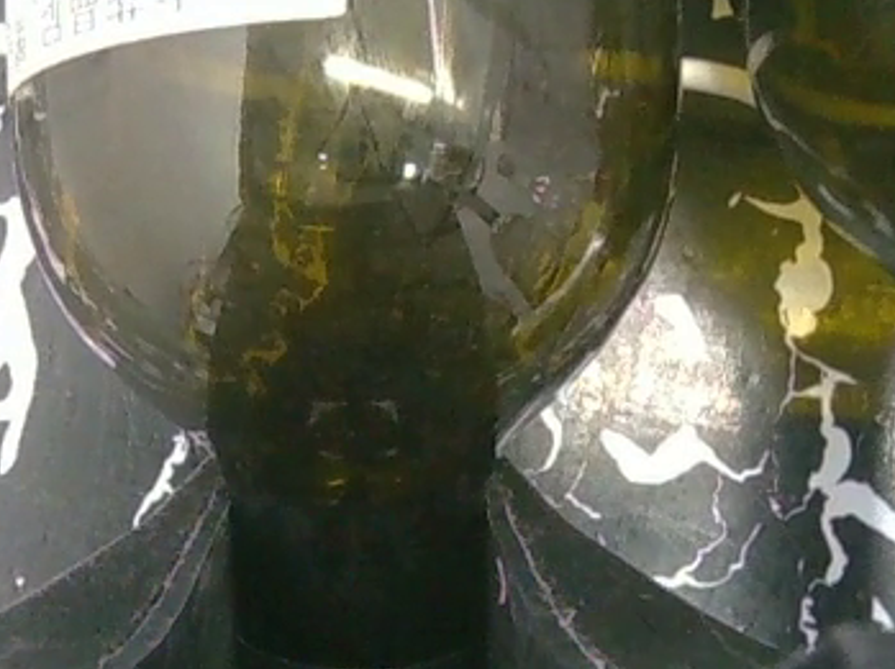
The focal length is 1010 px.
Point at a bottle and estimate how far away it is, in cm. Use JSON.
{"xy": [344, 49], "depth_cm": 9.1}
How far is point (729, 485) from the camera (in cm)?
15.4
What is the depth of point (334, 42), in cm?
9.1
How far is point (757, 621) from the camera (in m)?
0.15
